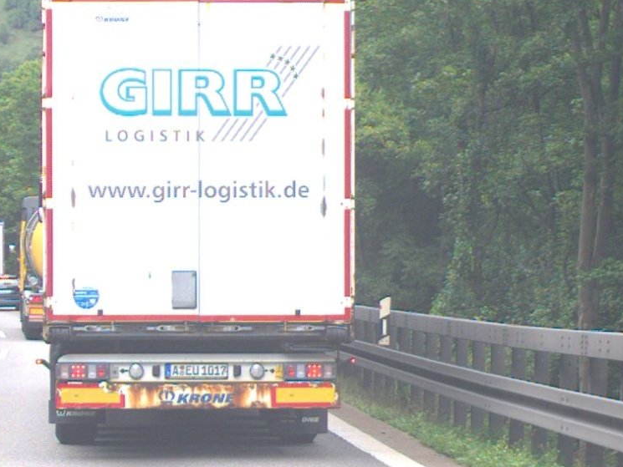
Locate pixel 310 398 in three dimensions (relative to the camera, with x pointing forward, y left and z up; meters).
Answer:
(22.93, 0.00, -1.31)

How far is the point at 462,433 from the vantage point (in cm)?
2584

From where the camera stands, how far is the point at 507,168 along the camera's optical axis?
5601 centimetres

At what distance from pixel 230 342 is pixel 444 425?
97.6 inches

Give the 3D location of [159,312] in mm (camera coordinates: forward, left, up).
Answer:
(22587, 1199, -625)

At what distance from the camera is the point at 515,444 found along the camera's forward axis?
2344cm

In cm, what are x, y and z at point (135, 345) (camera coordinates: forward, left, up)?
(2387, 147, -93)

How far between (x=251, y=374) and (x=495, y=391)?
2.95 metres

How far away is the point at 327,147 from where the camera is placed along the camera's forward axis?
22758mm

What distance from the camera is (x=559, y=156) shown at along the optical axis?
5183 cm

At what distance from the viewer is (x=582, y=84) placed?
52.5 metres

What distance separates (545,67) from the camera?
53041 millimetres

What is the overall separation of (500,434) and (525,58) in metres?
31.0

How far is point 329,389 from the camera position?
75.2 ft

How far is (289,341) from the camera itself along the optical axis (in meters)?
23.9
